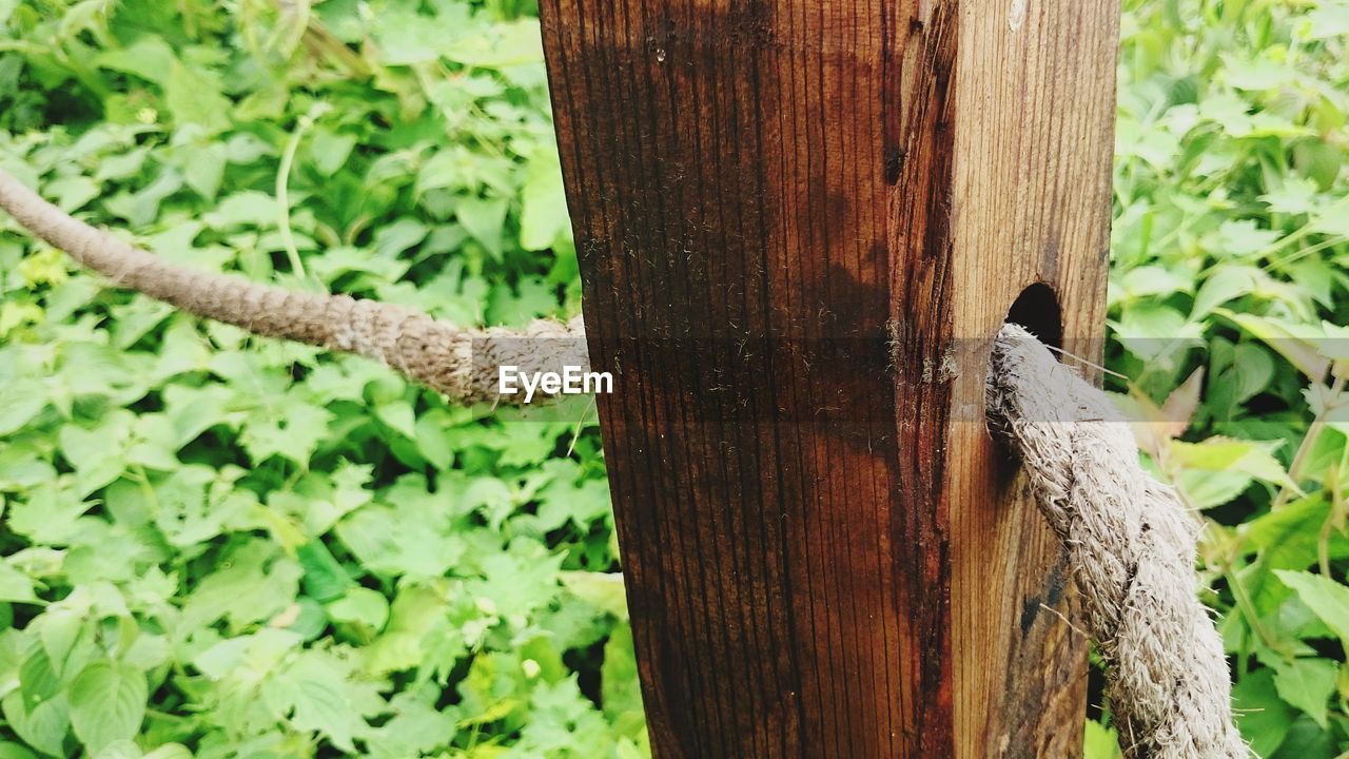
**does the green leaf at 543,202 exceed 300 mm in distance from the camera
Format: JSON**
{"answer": true}

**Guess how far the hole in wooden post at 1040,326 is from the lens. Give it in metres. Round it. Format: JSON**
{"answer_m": 0.33}

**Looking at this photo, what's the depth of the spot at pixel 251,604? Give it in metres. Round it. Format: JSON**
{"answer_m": 0.54}

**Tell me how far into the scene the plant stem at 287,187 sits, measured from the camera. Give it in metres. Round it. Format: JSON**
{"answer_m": 0.79}

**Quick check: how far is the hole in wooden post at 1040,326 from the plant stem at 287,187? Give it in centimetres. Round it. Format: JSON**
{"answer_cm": 58}

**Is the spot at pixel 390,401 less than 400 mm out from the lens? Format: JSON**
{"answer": false}

